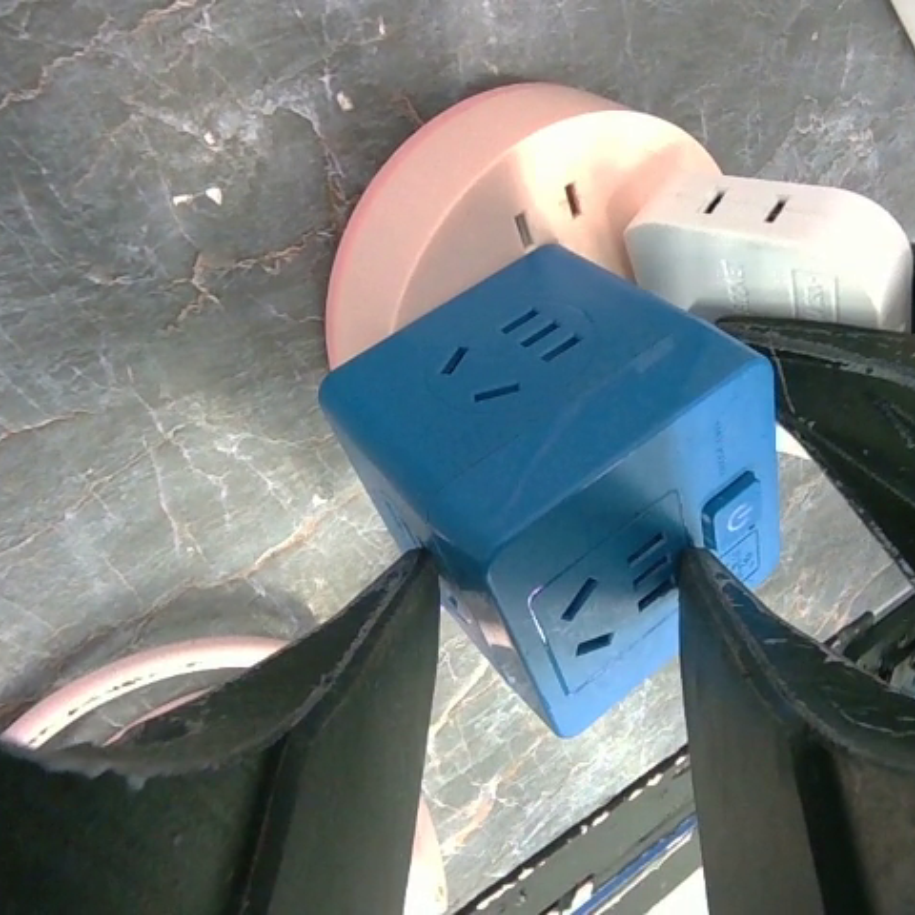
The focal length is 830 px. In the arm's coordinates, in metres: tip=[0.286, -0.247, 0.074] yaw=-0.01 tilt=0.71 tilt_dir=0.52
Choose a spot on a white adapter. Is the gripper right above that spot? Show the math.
White adapter: at (772, 248)
Spot straight below the gripper: (553, 563)
Offset right in the picture ≈ 0.048 m
Offset up in the picture ≈ 0.049 m
Picture right, in the arm's axes = (cos(yaw), sin(yaw)) = (cos(-0.01), sin(-0.01)) = (1.000, -0.010)
Picture up, in the arm's axes = (-sin(yaw), cos(yaw)) = (0.010, 1.000)
Move = offset right * picture right + offset up * picture up = 0.048 * (1.000, -0.010) + 0.049 * (0.010, 1.000) = (0.048, 0.049) m
Goal = tip + move = (0.286, -0.247) + (0.048, 0.049) = (0.334, -0.198) m
Distance to move = sqrt(0.048^2 + 0.049^2) = 0.069 m
Lined up (within 0.02 m)? 0.069 >= 0.02, so no
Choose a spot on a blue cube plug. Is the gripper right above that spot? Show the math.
Blue cube plug: at (553, 420)
Spot straight below the gripper: (553, 563)
Offset right in the picture ≈ -0.002 m
Offset up in the picture ≈ 0.031 m
Picture right, in the arm's axes = (cos(yaw), sin(yaw)) = (cos(-0.01), sin(-0.01)) = (1.000, -0.010)
Picture up, in the arm's axes = (-sin(yaw), cos(yaw)) = (0.010, 1.000)
Move = offset right * picture right + offset up * picture up = -0.002 * (1.000, -0.010) + 0.031 * (0.010, 1.000) = (-0.002, 0.031) m
Goal = tip + move = (0.286, -0.247) + (-0.002, 0.031) = (0.284, -0.216) m
Distance to move = sqrt((-0.002)^2 + 0.031^2) = 0.031 m
Lined up (within 0.02 m)? 0.031 >= 0.02, so no
